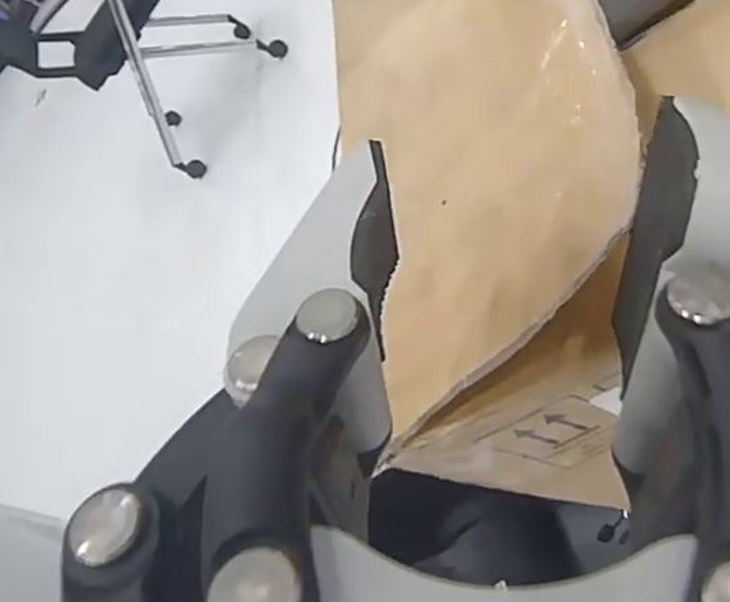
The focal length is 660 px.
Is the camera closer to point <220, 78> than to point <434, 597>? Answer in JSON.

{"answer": false}

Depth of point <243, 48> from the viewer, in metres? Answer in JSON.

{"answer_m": 2.36}

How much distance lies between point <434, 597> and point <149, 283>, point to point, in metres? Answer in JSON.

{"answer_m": 2.23}

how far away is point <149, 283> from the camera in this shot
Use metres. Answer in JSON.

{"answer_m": 2.20}

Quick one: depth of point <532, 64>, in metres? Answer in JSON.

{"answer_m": 0.17}

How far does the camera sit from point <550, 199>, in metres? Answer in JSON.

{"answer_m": 0.16}

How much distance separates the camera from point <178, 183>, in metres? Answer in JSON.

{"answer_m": 2.33}

